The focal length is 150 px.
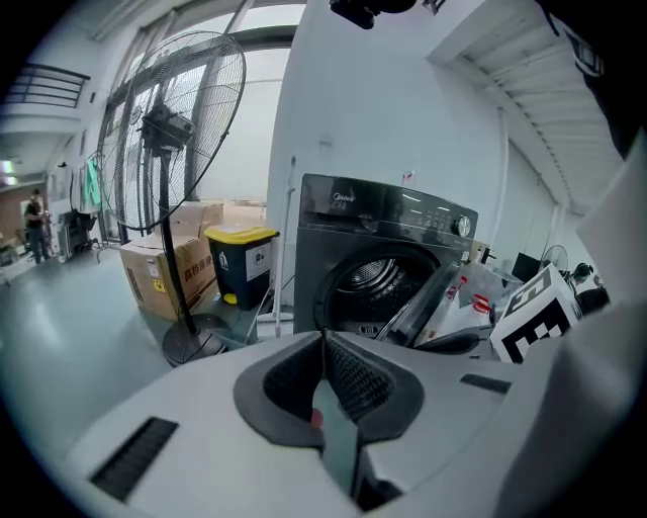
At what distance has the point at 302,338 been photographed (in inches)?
3.72

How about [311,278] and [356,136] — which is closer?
[311,278]

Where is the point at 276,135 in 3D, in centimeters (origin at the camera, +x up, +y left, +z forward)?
(87.7, 32.9, 91.8)

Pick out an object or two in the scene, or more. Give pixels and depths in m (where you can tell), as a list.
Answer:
- brown cardboard box [163,272]
- yellow lid [241,235]: 0.842 m
- tall black pedestal fan [171,133]

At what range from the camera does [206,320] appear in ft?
2.71

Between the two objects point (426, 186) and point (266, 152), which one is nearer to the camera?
point (426, 186)

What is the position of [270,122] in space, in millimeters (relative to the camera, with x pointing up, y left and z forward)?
(1236, 478, 1118)

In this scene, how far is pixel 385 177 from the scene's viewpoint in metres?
1.06

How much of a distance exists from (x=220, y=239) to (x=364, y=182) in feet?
2.76

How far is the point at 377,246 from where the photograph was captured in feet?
1.33

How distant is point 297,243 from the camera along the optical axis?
414mm

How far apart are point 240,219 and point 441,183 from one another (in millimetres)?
1938

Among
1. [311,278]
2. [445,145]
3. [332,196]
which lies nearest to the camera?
[332,196]

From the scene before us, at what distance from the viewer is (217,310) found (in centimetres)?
98.3

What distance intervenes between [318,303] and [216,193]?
5.175 ft

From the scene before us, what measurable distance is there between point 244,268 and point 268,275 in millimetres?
260

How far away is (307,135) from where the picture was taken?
94.1cm

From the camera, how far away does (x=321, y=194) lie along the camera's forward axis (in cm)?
36.8
